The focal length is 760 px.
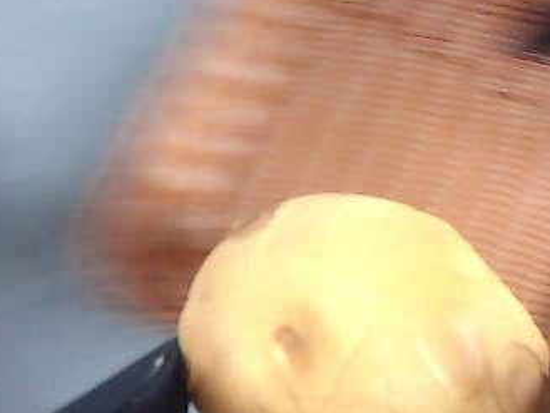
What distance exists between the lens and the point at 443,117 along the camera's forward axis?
0.385 meters

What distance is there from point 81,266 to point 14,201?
0.057 metres

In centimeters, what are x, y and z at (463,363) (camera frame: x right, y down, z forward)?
(2.6, 2.2, 10.3)

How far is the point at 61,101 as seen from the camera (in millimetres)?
496

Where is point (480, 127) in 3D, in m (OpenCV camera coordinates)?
(0.107, -0.041, 0.385)

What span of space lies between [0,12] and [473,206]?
33.7 cm

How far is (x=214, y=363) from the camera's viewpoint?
0.115 metres

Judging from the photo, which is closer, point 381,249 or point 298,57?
point 381,249

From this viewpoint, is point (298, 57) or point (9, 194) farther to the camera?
point (9, 194)

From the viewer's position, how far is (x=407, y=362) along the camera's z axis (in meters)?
0.102

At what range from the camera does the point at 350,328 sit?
0.345ft

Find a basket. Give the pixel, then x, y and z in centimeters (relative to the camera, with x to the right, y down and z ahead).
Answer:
[522, 179], at (12.9, -1.4, 38.4)

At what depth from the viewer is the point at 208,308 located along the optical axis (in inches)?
4.71

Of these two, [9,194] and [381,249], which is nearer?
[381,249]

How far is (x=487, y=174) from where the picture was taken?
383 millimetres

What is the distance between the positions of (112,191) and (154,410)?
36.4cm

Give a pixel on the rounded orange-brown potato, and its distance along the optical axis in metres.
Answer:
[380, 387], 0.101 metres

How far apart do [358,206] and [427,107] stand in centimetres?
27.3

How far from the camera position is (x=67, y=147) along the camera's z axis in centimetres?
48.2
